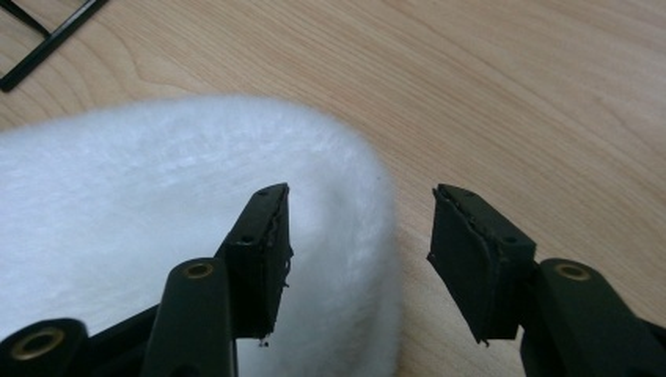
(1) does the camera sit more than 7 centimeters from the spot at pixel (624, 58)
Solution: yes
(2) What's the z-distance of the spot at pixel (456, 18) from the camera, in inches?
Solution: 6.8 inches
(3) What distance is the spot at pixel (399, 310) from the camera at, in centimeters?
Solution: 13.4 centimeters
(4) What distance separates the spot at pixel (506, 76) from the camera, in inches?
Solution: 6.4 inches
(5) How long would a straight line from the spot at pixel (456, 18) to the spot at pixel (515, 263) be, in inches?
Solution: 5.8 inches
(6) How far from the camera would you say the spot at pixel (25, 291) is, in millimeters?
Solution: 126 millimeters
